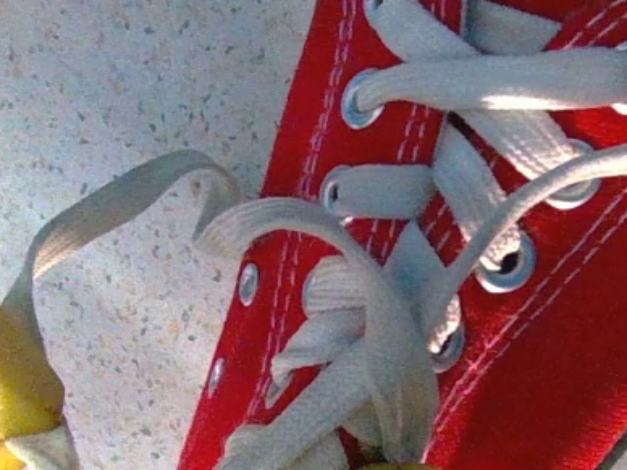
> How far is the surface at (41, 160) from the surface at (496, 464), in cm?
17.8 cm
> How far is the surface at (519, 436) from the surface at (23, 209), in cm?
18.7 cm
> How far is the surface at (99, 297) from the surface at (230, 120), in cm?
7.6 cm
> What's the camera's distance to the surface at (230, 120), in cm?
17.2 cm
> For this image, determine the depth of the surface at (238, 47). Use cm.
16.9 cm
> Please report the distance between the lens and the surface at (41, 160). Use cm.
21.8 cm
